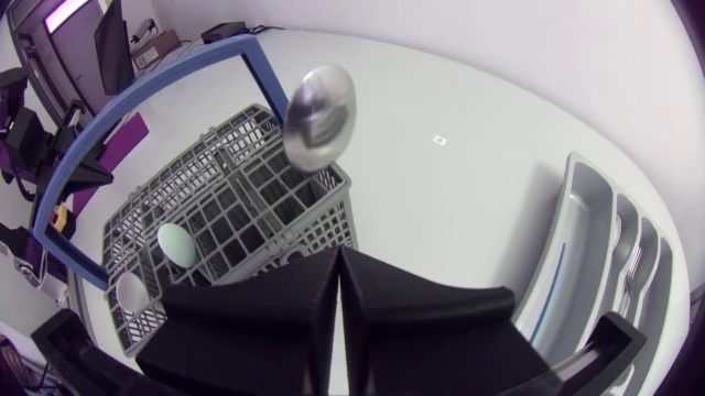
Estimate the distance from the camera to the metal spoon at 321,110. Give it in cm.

around 9.4 cm

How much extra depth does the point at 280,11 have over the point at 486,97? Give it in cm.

around 31.5 cm

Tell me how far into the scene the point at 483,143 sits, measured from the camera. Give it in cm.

around 31.7 cm

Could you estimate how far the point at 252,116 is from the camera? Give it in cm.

around 21.9 cm

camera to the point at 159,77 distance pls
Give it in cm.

around 9.7 cm

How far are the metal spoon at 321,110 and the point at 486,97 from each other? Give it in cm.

around 41.0 cm

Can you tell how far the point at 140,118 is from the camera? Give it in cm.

around 56.1 cm

